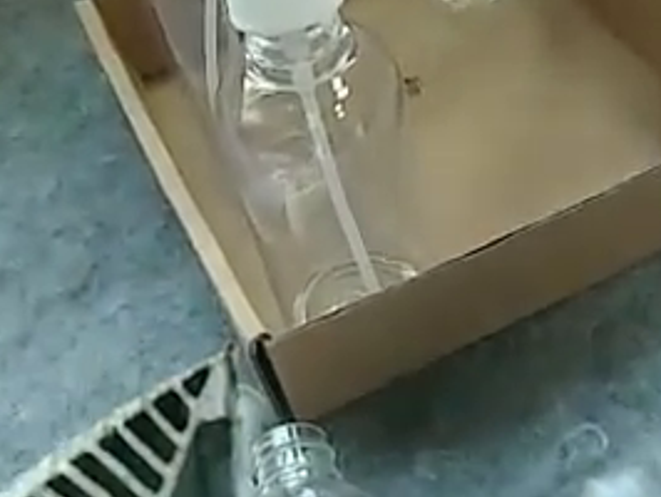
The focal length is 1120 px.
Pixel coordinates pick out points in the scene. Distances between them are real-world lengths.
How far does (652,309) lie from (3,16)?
0.26m

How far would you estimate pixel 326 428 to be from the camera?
0.928 feet

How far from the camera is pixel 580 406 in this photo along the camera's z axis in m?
0.28

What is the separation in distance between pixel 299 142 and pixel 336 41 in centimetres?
2.3

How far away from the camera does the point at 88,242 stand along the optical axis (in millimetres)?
336

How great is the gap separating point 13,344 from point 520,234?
0.15 m

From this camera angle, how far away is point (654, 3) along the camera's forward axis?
317 mm

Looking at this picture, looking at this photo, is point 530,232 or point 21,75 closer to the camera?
point 530,232

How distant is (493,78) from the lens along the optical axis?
344 mm

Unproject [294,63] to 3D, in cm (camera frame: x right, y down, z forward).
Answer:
(-0.7, -3.6, 21.8)

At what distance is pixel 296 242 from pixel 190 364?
0.07 m

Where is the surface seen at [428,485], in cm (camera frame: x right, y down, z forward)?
(2.3, 5.6, 27.0)

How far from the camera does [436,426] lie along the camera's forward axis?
0.913ft

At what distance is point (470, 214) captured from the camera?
31.4 centimetres

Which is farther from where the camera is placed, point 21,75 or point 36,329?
point 21,75

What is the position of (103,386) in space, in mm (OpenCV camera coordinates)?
(-62, 38, 303)

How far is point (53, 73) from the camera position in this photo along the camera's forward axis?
387mm

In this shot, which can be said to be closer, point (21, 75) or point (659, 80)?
point (659, 80)

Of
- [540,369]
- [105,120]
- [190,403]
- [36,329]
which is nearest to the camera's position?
[190,403]

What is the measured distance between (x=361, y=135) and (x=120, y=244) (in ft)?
0.39

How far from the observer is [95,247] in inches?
13.14

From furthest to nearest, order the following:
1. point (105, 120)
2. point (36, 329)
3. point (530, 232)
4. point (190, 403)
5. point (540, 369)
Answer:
point (105, 120) > point (36, 329) > point (540, 369) > point (530, 232) > point (190, 403)

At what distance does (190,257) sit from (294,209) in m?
0.09
